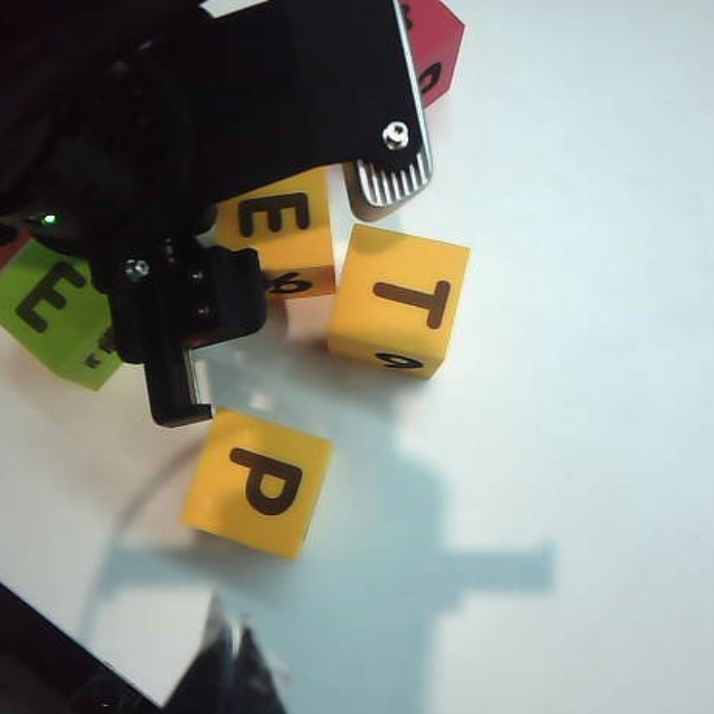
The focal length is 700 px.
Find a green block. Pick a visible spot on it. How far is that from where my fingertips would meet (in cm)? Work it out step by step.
Where the fingertips would meet: pixel (233, 644), depth ≈ 9.6 cm
Green block: pixel (44, 298), depth ≈ 30.7 cm
Ahead = object depth − fingertip depth = 30.7 − 9.6 = 21.1 cm
Right of the fingertips ≈ -10.2 cm
Down from the fingertips ≈ -6.8 cm
Distance = √(ahead² + right² + down²) = √(21.1² + (-10.2)² + (-6.8)²) = 24.4 cm
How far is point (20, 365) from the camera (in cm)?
35.4
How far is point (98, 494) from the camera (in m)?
0.340
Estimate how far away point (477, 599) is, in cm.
32.2
